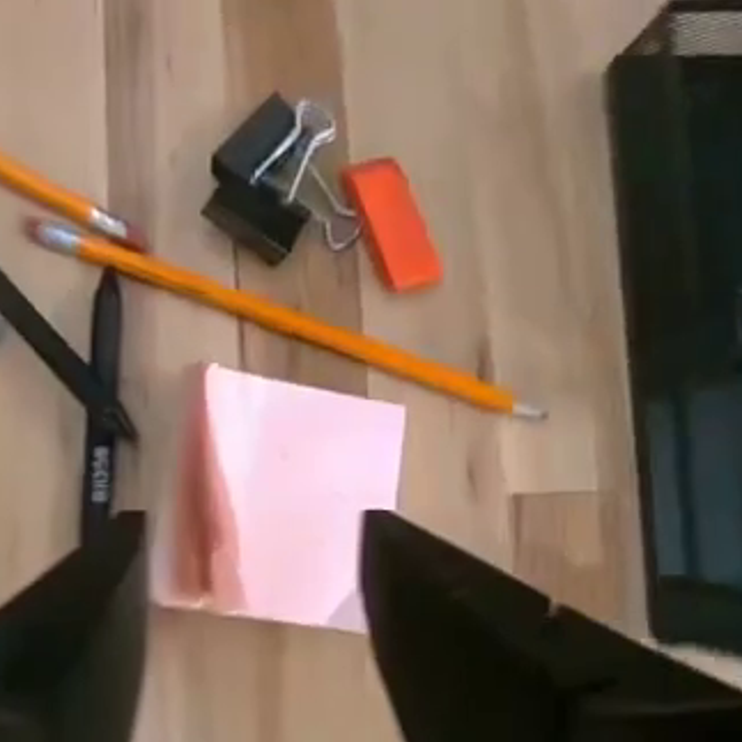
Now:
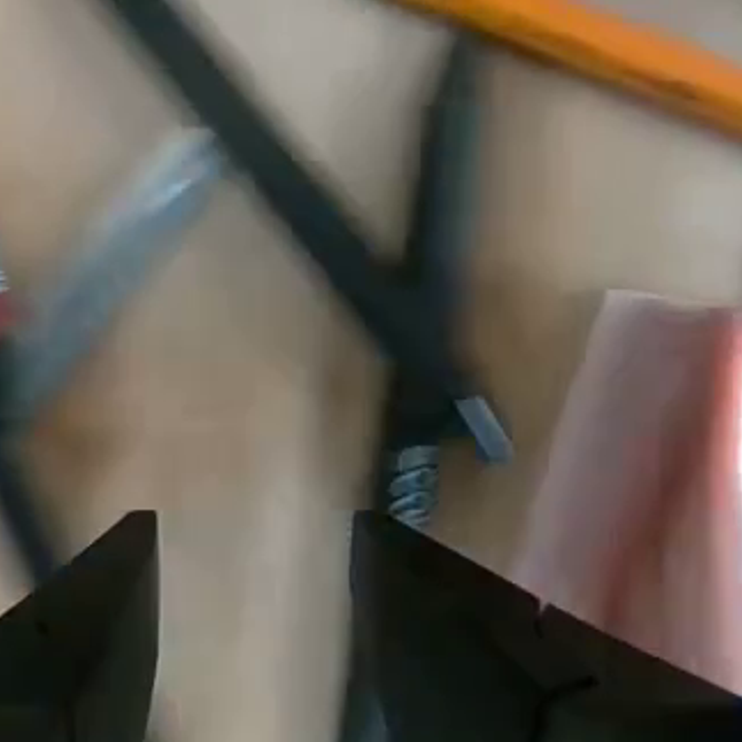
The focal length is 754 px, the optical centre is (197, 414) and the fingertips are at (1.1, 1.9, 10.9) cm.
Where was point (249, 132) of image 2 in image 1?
[18, 310]
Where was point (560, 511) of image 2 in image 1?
[172, 474]
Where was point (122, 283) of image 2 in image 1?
out of view
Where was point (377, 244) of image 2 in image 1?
[77, 358]
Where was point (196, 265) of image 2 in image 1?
out of view
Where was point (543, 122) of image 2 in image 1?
[146, 306]
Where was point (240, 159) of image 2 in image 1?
[12, 320]
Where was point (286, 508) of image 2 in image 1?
[42, 496]
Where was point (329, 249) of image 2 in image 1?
[54, 359]
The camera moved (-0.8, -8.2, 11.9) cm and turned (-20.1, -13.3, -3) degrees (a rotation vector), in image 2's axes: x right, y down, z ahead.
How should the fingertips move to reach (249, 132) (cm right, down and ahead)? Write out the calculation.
In image 1: (18, 310)
Lens distortion: small
Without the rotation = (18, 310) rotated by (20.1, 13.3, 3) degrees = (201, 15)
Parallax in y = 15 - 132 = -117 px
Pixels from centre = 15 - 414 = -399 px
Depth = (focal length × move down - pixels from centre × move ahead) / parallax = (754 × (-8.2) - (-399) × 11.9) / (-117) = (-6182.8 - (-4748.1)) / (-117) = -1434.7 / (-117) = 12.3 cm
Right of the camera = (x - centre x) × depth / focal length = (249 - 197) × 12.3 / 754 = 0.8 cm
Down from the camera = (y - centre y) × depth / focal length = (132 - 414) × 12.3 / 754 = -4.6 cm
Offset = (right, down, depth) - fingertips = (0.8, -4.6, 12.3) - (1.1, 1.9, 10.9) = (-0.3, -6.5, 1.4) cm
Between the fingers? no
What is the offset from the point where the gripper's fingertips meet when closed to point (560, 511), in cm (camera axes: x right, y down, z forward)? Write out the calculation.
In image 1: (172, 474)
Lens distortion: small
Without the rotation = (172, 474) rotated by (20.1, 13.3, 3) degrees = (357, 205)
Parallax in y = 205 - 511 = -306 px
Pixels from centre = 205 - 414 = -209 px
Depth = (focal length × move down - pixels from centre × move ahead) / parallax = (754 × (-8.2) - (-209) × 11.9) / (-306) = (-6182.8 - (-2487.1)) / (-306) = -3695.7 / (-306) = 12.1 cm
Right of the camera = (x - centre x) × depth / focal length = (560 - 197) × 12.1 / 754 = 5.8 cm
Down from the camera = (y - centre y) × depth / focal length = (511 - 414) × 12.1 / 754 = 1.6 cm
Offset = (right, down, depth) - fingertips = (5.8, 1.6, 12.1) - (1.1, 1.9, 10.9) = (4.7, -0.3, 1.2) cm
Between the fingers? maybe
